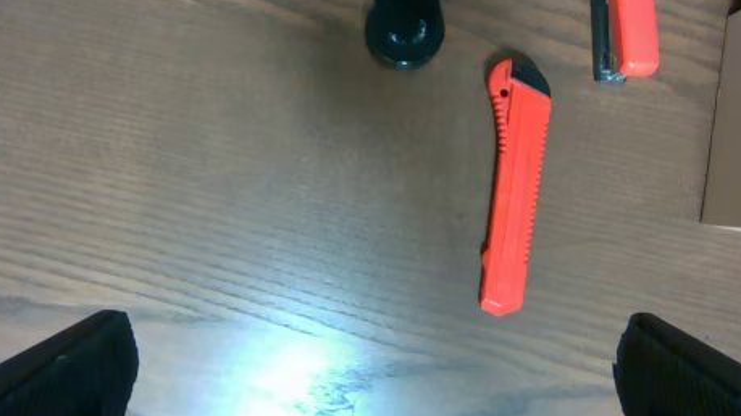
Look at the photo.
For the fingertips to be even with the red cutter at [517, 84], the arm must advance 8.8in.
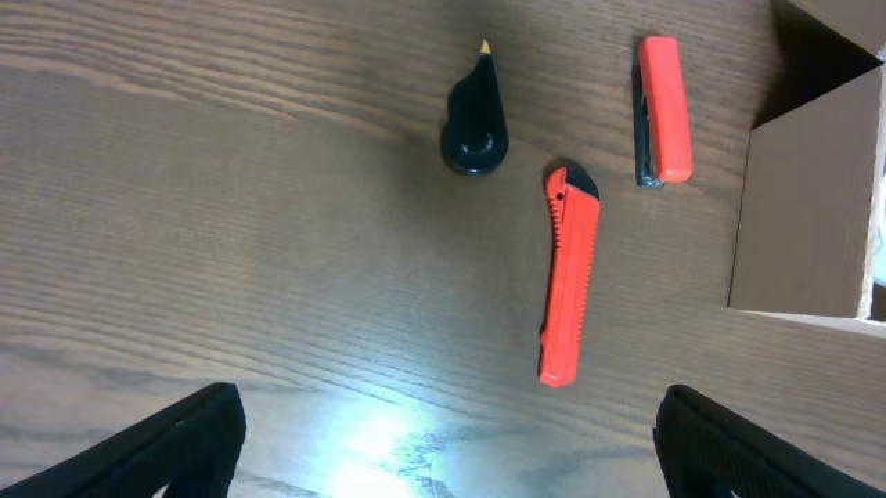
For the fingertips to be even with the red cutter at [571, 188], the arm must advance 8.8in.
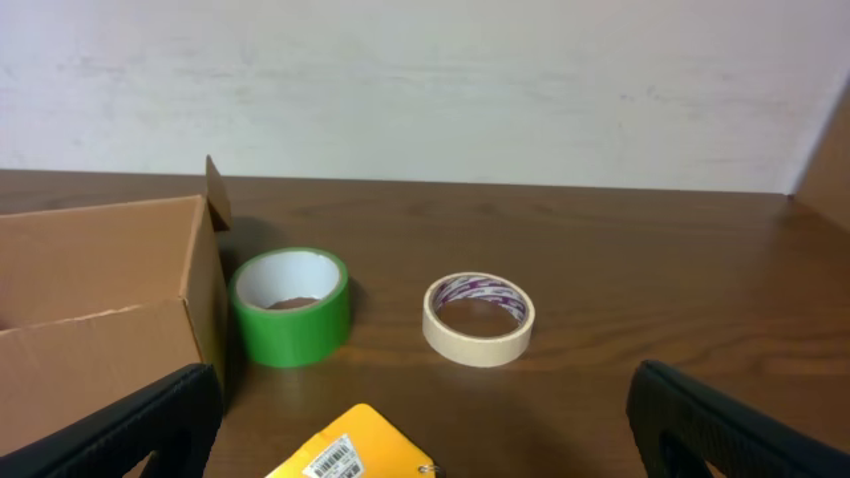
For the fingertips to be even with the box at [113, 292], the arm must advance 8.8in.
